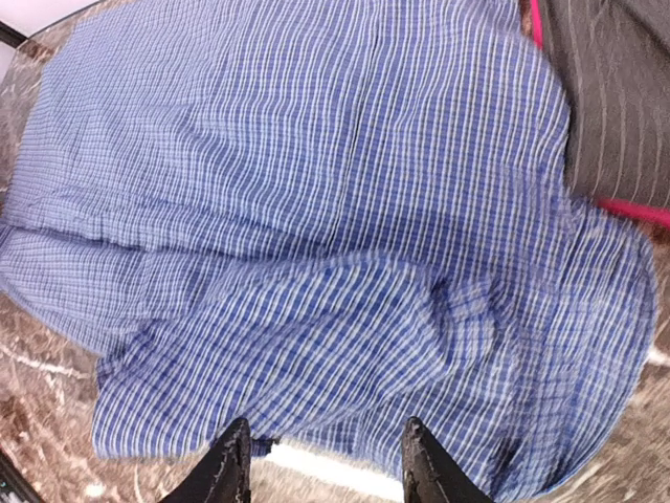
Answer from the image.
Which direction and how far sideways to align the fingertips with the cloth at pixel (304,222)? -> 0.015 metres to the left
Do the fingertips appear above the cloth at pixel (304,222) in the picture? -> no
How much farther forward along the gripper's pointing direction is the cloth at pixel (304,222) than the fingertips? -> 0.154 metres
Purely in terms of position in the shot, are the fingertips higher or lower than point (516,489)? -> higher
